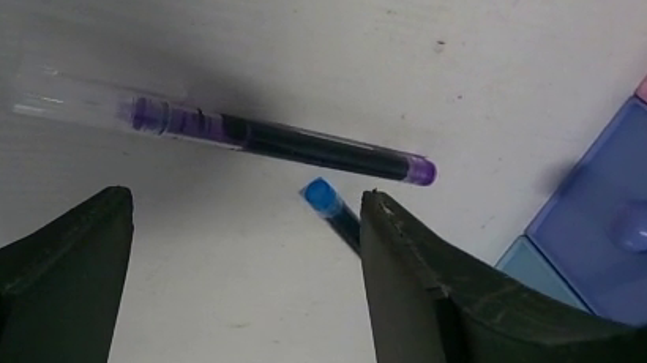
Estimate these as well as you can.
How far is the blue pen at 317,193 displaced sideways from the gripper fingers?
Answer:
right by 2.3 centimetres
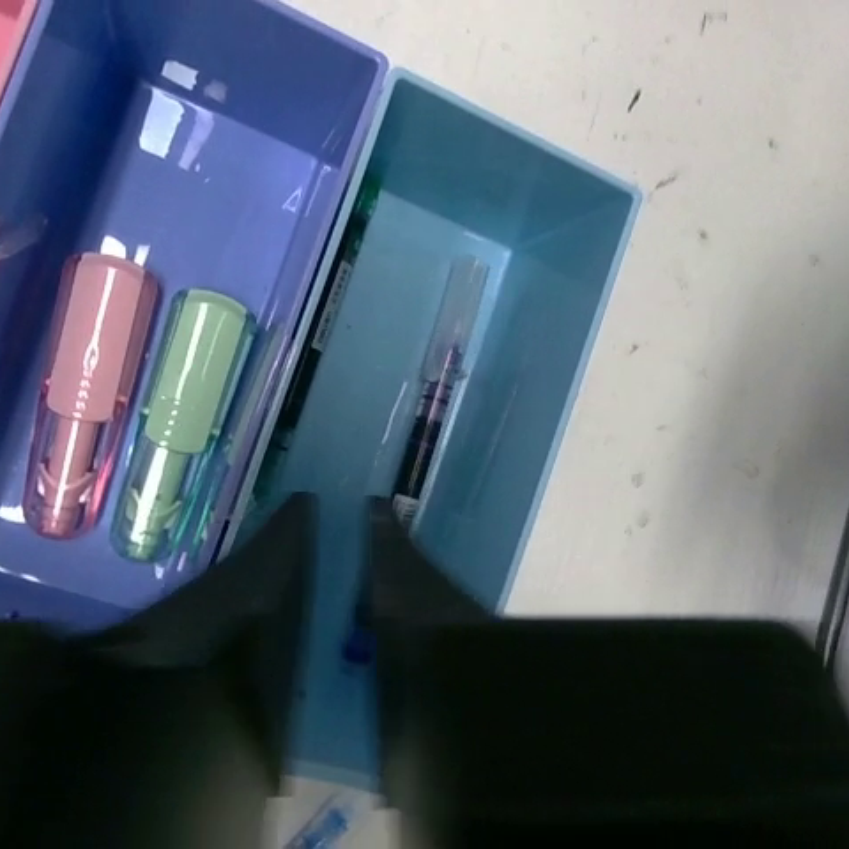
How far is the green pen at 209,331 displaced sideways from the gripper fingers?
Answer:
left by 4.1 centimetres
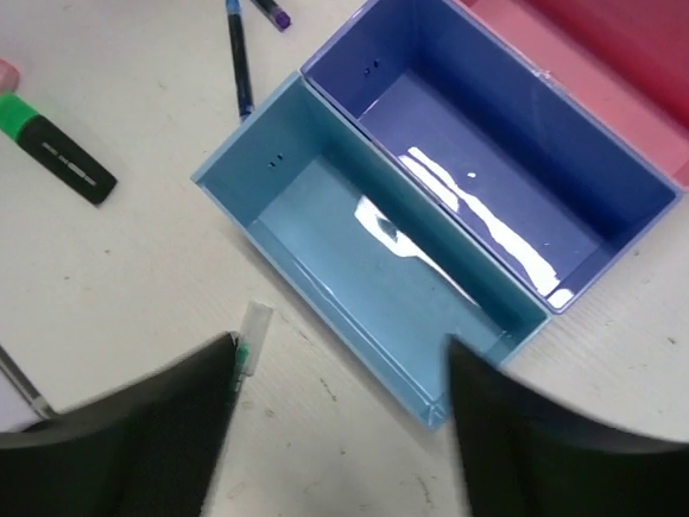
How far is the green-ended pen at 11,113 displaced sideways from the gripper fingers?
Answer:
left by 23.5 centimetres
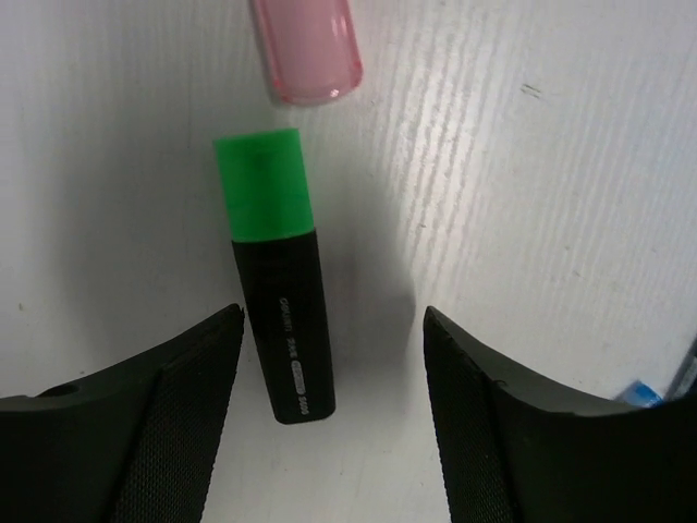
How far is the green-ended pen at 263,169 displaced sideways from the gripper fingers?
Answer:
left by 1.9 centimetres
